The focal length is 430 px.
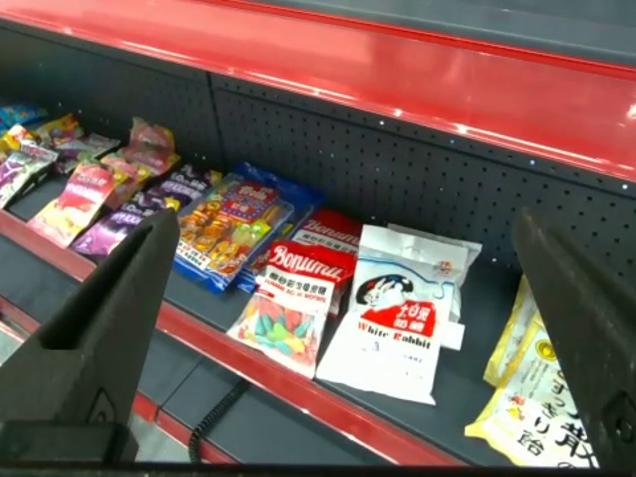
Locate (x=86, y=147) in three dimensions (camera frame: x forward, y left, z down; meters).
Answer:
(0.893, 0.481, -0.189)

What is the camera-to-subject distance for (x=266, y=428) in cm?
88.7

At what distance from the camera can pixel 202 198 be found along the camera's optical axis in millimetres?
723

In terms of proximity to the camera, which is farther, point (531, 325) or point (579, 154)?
point (531, 325)

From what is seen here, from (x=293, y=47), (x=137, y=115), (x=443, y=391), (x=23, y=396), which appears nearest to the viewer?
(x=23, y=396)

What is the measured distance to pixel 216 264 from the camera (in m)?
0.618

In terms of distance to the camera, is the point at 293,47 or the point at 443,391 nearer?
the point at 293,47

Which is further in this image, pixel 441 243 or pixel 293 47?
pixel 441 243

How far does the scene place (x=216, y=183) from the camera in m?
0.755

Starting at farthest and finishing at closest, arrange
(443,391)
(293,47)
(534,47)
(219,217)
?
(219,217) > (443,391) > (293,47) > (534,47)

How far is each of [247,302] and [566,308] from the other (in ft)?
1.748

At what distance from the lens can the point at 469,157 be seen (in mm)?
582

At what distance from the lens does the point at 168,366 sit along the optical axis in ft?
3.211

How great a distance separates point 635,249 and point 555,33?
487 mm

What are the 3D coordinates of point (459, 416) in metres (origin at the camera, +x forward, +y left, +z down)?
(0.492, -0.159, 0.202)

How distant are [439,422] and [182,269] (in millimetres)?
394

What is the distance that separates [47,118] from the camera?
3.299ft

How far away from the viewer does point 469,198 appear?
61.8 cm

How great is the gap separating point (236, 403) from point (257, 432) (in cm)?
7.8

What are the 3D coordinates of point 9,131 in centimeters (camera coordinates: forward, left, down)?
(90.1, 65.0, -22.5)

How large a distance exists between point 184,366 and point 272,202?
49.3cm

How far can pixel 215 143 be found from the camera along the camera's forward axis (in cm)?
80.4

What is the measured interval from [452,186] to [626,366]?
564 millimetres
